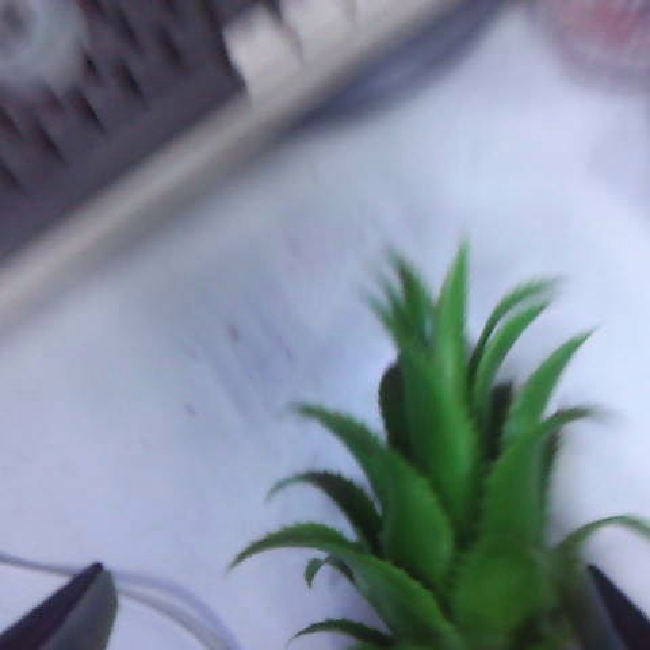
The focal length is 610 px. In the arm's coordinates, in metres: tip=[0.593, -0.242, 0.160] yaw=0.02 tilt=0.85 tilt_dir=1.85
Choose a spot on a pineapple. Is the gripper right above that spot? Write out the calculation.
Pineapple: at (451, 555)
Spot straight below the gripper: (416, 558)
Gap right in the image ≈ 0.007 m
Gap up in the image ≈ 0.001 m
Image right, in the arm's axes = (cos(yaw), sin(yaw)) = (cos(0.02), sin(0.02)) = (1.000, 0.020)
Image up, in the arm's axes = (-sin(yaw), cos(yaw)) = (-0.020, 1.000)
Move = gap right · image right + gap up · image up = 0.007 · (1.000, 0.020) + 0.001 · (-0.020, 1.000) = (0.007, 0.001) m
New position = tip + move = (0.593, -0.242) + (0.007, 0.001) = (0.600, -0.241) m
Distance to move = √(0.007² + 0.001²) = 0.007 m
Lined up (within 0.02 m)? 0.007 < 0.02, so yes
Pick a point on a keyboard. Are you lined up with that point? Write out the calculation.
Keyboard: at (183, 87)
Spot straight below the gripper: (416, 558)
Gap right in the image ≈ -0.098 m
Gap up in the image ≈ 0.160 m
Image right, in the arm's axes = (cos(yaw), sin(yaw)) = (cos(0.02), sin(0.02)) = (1.000, 0.020)
Image up, in the arm's axes = (-sin(yaw), cos(yaw)) = (-0.020, 1.000)
Move = gap right · image right + gap up · image up = -0.098 · (1.000, 0.020) + 0.160 · (-0.020, 1.000) = (-0.101, 0.158) m
New position = tip + move = (0.593, -0.242) + (-0.101, 0.158) = (0.492, -0.084) m
Distance to move = √((-0.101)² + 0.158²) = 0.188 m
Lined up (within 0.02 m)? 0.188 ≥ 0.02, so no
